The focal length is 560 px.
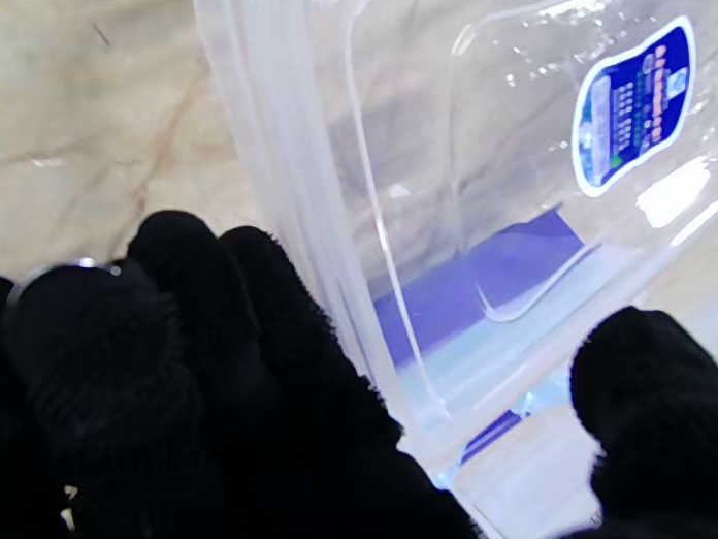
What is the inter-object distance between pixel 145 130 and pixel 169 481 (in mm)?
109

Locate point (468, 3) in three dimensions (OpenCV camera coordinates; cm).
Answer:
(3.8, -9.4, 20.7)

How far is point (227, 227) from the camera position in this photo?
0.625ft

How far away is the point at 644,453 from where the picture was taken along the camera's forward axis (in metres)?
0.084

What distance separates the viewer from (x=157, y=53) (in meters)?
0.144

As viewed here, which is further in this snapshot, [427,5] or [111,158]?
[427,5]

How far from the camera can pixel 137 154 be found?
155mm

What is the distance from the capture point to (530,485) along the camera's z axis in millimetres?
582

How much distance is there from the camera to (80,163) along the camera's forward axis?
0.474 feet

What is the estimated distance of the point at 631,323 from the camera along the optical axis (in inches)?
4.20

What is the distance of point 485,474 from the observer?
58.2cm

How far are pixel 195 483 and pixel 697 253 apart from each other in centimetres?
65.7

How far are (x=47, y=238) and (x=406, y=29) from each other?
0.133m

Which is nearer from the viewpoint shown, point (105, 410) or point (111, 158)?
point (105, 410)

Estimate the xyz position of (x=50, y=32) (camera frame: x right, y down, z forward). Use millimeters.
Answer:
(-72, -55, 124)

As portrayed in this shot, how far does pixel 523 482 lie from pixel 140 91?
1.819ft

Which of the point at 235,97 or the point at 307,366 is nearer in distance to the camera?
the point at 307,366

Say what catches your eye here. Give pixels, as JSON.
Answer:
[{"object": "lid", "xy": [454, 121]}]
